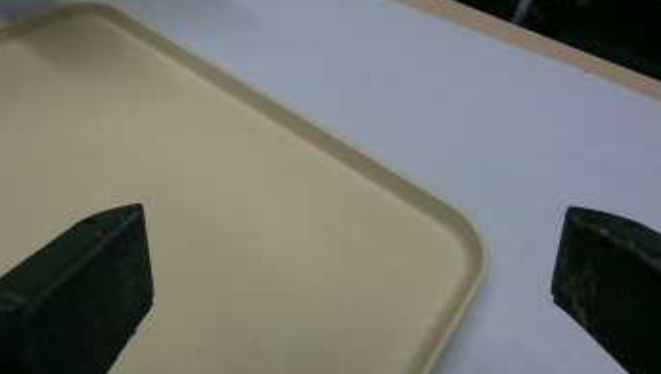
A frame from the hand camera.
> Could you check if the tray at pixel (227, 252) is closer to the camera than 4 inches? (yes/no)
No
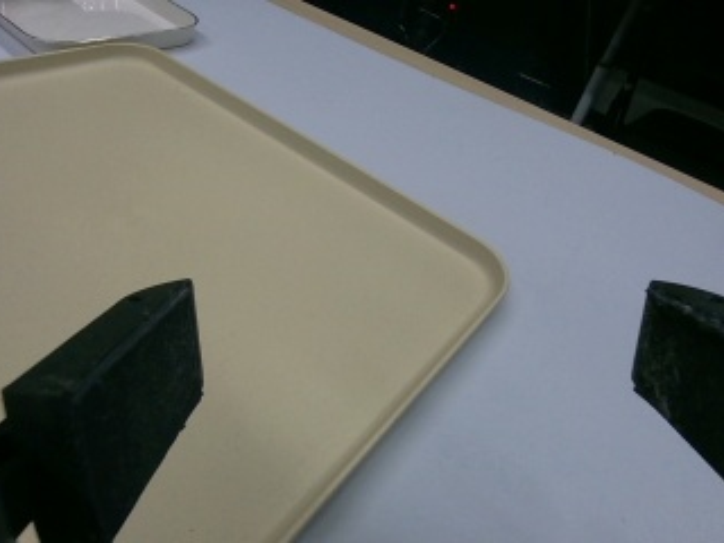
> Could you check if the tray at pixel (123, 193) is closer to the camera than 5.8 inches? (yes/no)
No
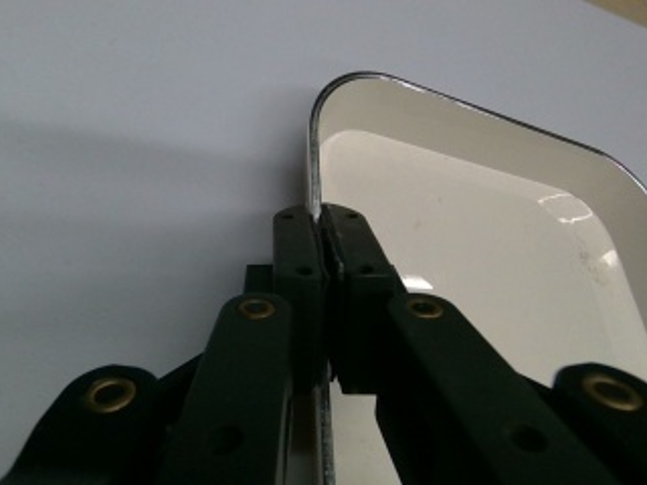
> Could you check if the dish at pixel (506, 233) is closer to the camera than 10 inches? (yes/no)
Yes
